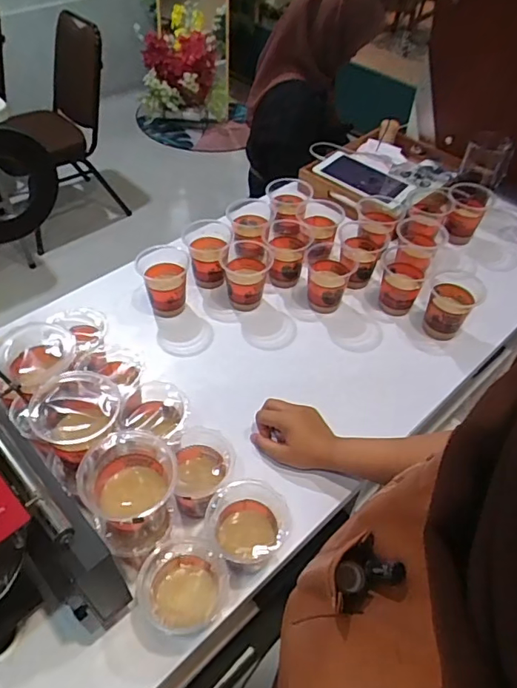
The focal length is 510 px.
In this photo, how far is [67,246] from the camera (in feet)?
7.246

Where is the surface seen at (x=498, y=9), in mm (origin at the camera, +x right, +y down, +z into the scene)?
(457, -636, 967)

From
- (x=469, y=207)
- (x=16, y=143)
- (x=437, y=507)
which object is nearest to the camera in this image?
(x=437, y=507)

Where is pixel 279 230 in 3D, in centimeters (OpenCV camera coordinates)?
(4.0, -21.6, 96.8)

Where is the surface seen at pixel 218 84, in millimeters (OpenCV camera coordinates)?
(-210, -1348, 2643)

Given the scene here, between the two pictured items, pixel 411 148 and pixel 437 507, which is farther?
pixel 411 148

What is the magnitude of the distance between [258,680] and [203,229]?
3.668 ft

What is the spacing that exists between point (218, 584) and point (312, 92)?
1.339 m

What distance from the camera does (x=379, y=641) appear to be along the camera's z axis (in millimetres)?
284

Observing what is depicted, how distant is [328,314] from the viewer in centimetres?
90.6

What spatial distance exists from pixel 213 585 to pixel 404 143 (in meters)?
1.096

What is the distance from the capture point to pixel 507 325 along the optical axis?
90.5cm

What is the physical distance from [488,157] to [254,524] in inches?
35.63

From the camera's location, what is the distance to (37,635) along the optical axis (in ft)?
1.861

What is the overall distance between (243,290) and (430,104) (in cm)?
70.8

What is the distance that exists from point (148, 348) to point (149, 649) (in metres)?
0.435

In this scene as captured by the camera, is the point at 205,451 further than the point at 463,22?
No

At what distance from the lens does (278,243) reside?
0.934 m

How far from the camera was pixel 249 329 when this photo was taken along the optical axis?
2.905 feet

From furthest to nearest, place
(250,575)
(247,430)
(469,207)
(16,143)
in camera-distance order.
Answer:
(469,207)
(247,430)
(250,575)
(16,143)

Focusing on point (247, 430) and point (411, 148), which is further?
point (411, 148)

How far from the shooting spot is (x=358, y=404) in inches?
32.05

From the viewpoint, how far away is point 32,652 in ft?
1.829
